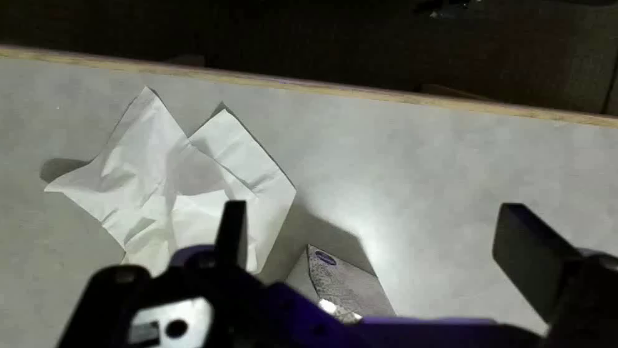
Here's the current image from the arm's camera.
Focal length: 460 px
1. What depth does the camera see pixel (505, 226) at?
158 millimetres
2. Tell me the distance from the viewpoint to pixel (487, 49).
1341 millimetres
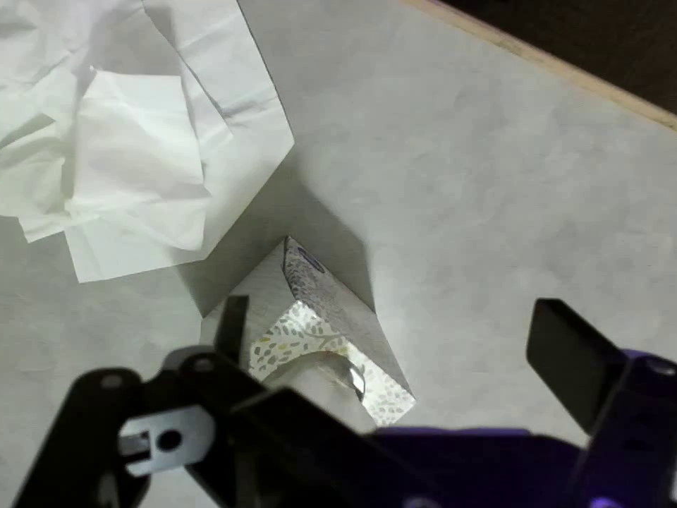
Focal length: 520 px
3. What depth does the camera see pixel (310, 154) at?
416 millimetres
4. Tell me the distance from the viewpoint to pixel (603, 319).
498 millimetres
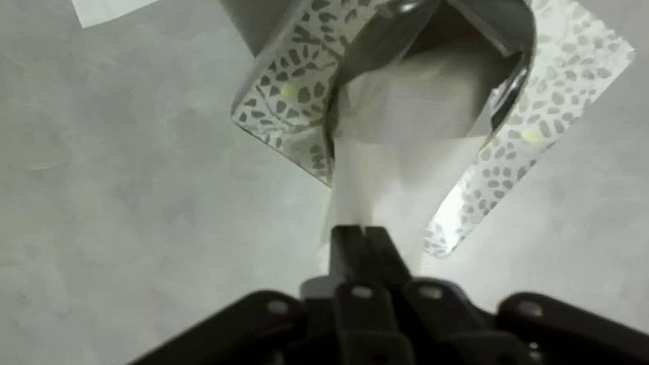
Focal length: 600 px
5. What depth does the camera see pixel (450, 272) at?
421 millimetres
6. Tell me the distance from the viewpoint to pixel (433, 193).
195 millimetres
